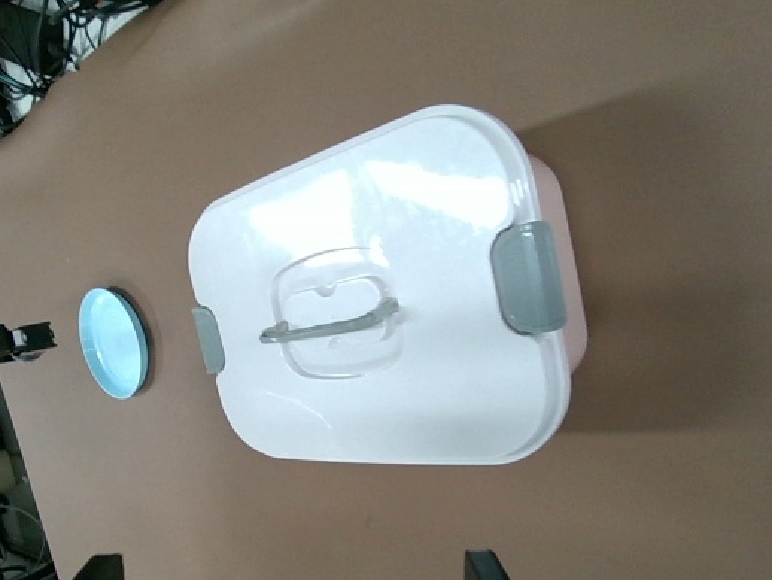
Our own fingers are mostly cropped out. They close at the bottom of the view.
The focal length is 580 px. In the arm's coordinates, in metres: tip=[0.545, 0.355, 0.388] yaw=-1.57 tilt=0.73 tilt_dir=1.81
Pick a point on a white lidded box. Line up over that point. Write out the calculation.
White lidded box: pixel (376, 321)
Spot straight below the gripper: (639, 323)
Gap right in the picture: about -0.137 m
Gap up in the picture: about 0.012 m
Picture right, in the arm's axes = (cos(yaw), sin(yaw)) = (cos(-1.57), sin(-1.57)) = (0.001, -1.000)
Picture up, in the arm's axes = (-sin(yaw), cos(yaw)) = (1.000, 0.001)
Move = gap right * picture right + gap up * picture up = -0.137 * (0.001, -1.000) + 0.012 * (1.000, 0.001) = (0.012, 0.137) m
New position = tip + move = (0.545, 0.355) + (0.012, 0.137) = (0.557, 0.492) m
Length of the move = sqrt(0.012^2 + 0.137^2) = 0.138 m
Lined up to begin with (within 0.02 m)? 0.138 >= 0.02, so no
